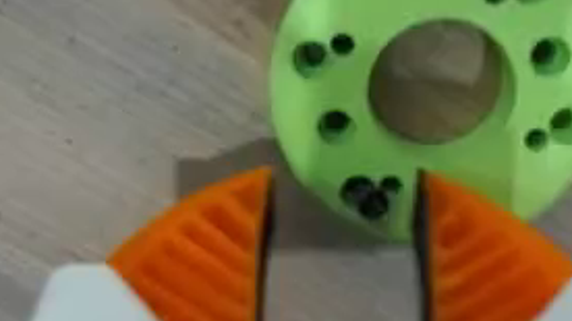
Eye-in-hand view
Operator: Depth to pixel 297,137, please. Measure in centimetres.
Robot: Around 20cm
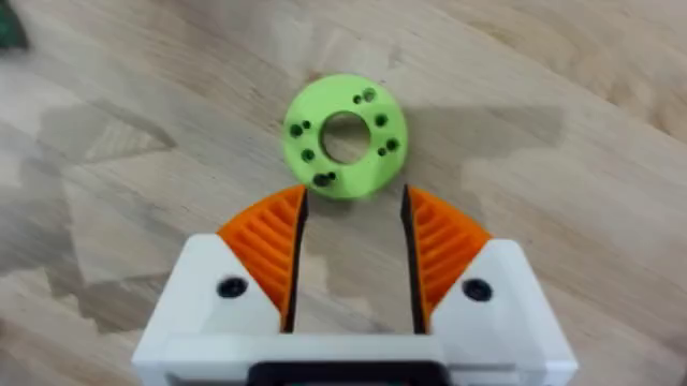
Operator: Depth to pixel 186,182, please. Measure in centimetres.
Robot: Around 31cm
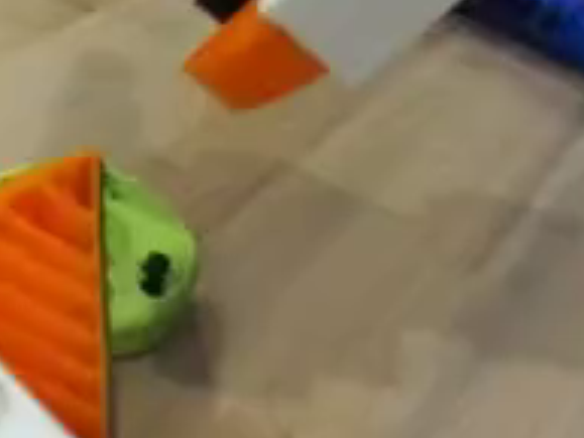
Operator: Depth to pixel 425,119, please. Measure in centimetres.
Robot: Around 54cm
